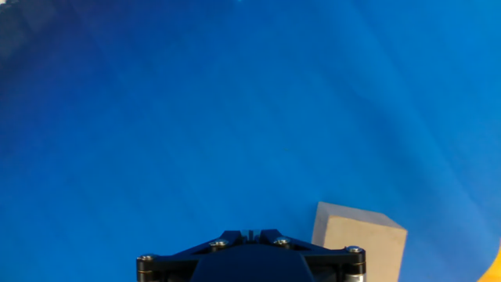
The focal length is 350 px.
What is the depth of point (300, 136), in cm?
32.7
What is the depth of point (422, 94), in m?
0.319
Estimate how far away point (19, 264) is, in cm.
34.7
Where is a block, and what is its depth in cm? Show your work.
Pixel: (348, 226)
Edges: (313, 235), (402, 252)
Apparent size = √((402 − 313)² + (252 − 235)²) = 91 px
True size ≈ 7.0 cm
Distance = focal length × true size / apparent size = 350 × 7.0 / 91 = 26.9 cm
